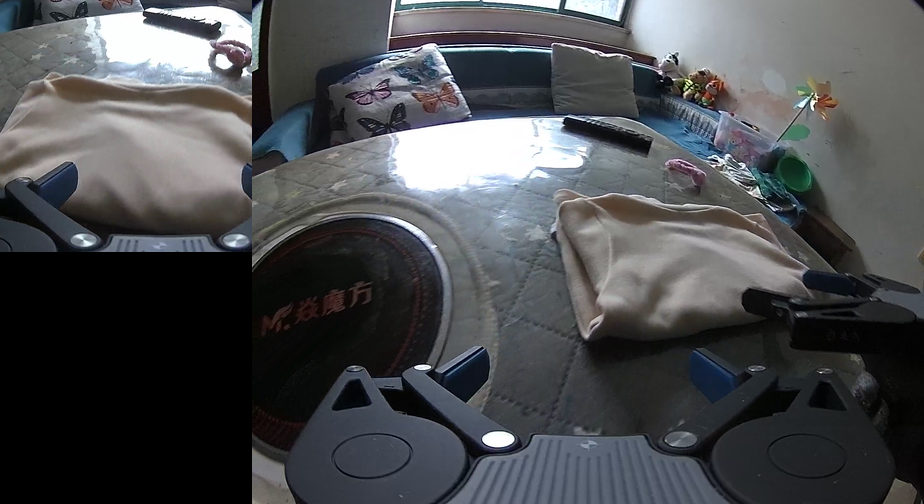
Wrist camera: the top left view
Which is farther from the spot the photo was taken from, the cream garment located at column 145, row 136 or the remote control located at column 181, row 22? The remote control
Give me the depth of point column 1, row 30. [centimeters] 129.0cm
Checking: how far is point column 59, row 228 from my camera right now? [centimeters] 6.7cm
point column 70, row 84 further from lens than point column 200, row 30 No
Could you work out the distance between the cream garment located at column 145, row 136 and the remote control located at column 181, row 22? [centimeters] 32.7cm
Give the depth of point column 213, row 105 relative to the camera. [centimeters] 22.6cm
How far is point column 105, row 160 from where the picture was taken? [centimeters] 18.9cm
